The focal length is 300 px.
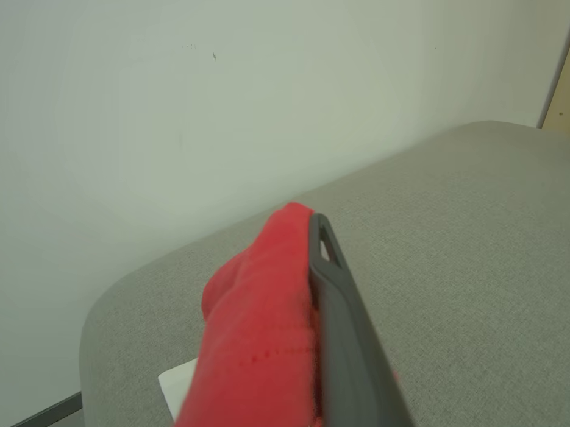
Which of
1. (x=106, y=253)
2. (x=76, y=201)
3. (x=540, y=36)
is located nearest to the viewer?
(x=76, y=201)

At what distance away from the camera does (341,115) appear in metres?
0.542

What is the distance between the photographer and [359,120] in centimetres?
56.8

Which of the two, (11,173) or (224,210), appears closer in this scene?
(11,173)

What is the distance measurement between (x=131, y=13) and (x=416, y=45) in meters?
0.459

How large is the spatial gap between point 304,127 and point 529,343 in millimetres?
420

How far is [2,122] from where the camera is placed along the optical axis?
33.9 centimetres

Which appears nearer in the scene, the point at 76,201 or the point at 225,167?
the point at 76,201

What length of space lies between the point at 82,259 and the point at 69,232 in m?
0.055

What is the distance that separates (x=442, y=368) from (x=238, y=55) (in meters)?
0.438

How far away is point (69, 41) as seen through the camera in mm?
325

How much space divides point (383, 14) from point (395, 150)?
276mm

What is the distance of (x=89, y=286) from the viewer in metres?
0.510

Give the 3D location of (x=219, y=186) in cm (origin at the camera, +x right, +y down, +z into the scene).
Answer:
(-11.0, -4.7, 51.4)

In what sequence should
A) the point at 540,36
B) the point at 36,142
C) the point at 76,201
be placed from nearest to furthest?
the point at 36,142 → the point at 76,201 → the point at 540,36

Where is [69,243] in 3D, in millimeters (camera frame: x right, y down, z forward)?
(-322, 46, 453)

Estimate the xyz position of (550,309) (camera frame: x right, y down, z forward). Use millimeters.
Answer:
(277, 100, 299)

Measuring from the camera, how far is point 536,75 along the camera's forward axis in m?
0.747

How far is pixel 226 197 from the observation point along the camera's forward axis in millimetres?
532

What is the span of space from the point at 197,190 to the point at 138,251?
0.148 metres

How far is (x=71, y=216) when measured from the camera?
1.417 ft

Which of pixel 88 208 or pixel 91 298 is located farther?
pixel 91 298

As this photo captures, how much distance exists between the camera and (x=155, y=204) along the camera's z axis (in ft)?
1.579
